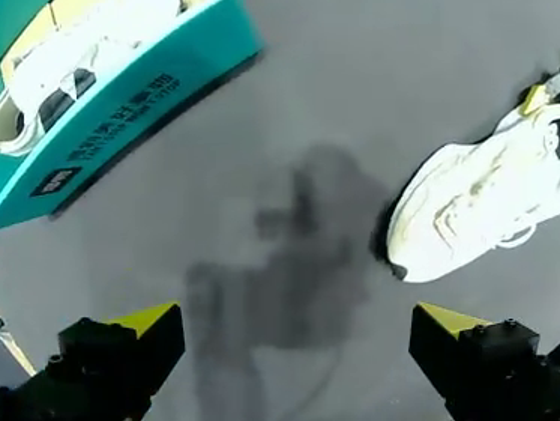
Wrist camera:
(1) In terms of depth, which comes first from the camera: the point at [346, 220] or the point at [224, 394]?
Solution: The point at [346, 220]
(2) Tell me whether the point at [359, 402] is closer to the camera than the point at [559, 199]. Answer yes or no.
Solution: No
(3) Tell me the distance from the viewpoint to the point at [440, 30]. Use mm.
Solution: 288 mm
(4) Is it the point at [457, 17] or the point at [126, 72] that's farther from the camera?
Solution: The point at [457, 17]
